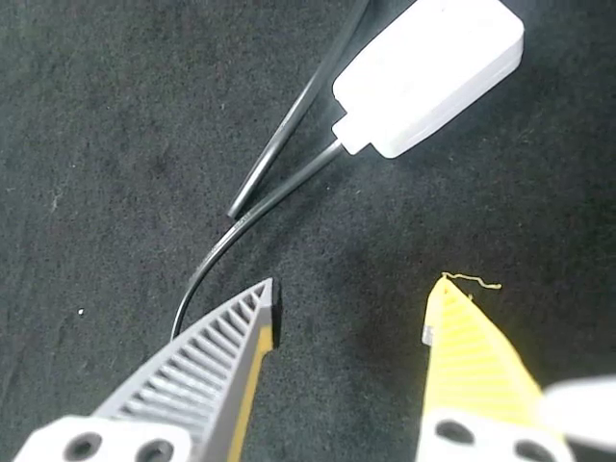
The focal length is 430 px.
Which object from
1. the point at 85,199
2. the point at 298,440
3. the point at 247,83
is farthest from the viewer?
the point at 85,199

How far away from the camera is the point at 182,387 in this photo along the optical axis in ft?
0.283

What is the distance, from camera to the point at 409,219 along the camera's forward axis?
13.8 centimetres

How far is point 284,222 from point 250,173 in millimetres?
22

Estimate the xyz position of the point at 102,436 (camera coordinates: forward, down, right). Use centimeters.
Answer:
(7.3, 3.4, -3.4)

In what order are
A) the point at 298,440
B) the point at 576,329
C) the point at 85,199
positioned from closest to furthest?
the point at 576,329 < the point at 298,440 < the point at 85,199

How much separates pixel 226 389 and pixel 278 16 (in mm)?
138

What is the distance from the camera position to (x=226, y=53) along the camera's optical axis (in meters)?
0.173

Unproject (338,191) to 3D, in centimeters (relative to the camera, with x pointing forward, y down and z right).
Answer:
(14.8, -1.4, 1.1)

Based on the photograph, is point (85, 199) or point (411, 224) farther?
point (85, 199)

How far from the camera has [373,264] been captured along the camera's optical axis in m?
0.140

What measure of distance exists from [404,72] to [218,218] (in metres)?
0.084

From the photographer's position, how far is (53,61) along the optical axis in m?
0.214

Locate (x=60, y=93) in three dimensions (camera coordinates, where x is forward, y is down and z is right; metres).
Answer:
(0.208, -0.066, -0.117)

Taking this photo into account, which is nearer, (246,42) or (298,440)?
(298,440)

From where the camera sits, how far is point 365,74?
5.16 inches

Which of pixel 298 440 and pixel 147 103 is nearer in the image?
pixel 298 440

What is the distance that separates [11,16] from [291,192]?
0.660 feet

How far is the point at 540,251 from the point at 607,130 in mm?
38

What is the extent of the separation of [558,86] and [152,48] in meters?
0.157

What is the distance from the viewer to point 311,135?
15.4 cm

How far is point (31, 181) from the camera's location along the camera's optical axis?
207mm

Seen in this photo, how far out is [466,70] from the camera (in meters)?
0.118
